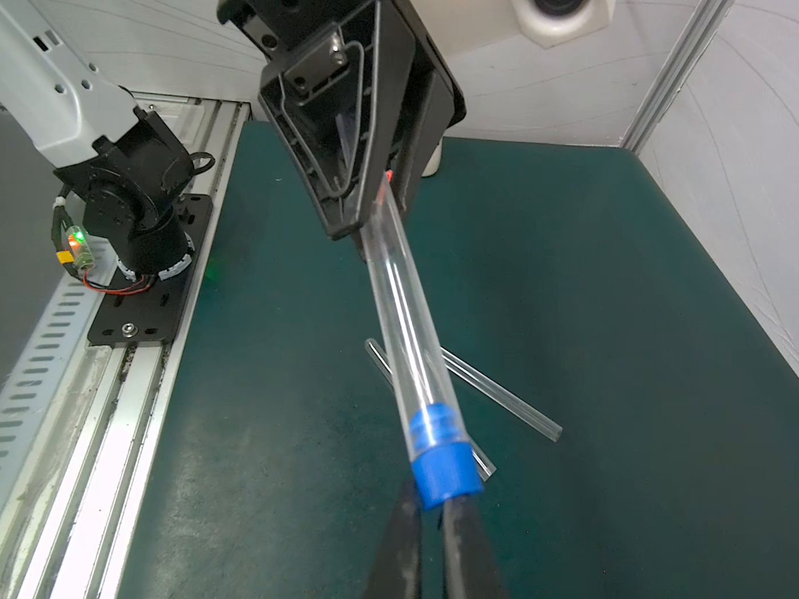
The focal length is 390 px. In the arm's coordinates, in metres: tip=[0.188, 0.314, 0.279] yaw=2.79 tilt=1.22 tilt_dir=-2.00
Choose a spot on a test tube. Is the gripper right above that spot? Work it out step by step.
Test tube: at (438, 442)
Going straight down, the gripper lands at: (429, 503)
Gap right in the picture ≈ 0.000 m
Gap up in the picture ≈ 0.009 m
Picture right, in the arm's axes = (cos(yaw), sin(yaw)) = (cos(2.79), sin(2.79)) = (-0.939, 0.344)
Picture up, in the arm's axes = (-sin(yaw), cos(yaw)) = (-0.344, -0.939)
Move = gap right * picture right + gap up * picture up = 0.000 * (-0.939, 0.344) + 0.009 * (-0.344, -0.939) = (-0.003, -0.008) m
New position = tip + move = (0.188, 0.314) + (-0.003, -0.008) = (0.185, 0.306) m
Length of the move = sqrt((-0.003)^2 + (-0.008)^2) = 0.009 m
Lined up (within 0.02 m)? 0.009 < 0.02, so yes
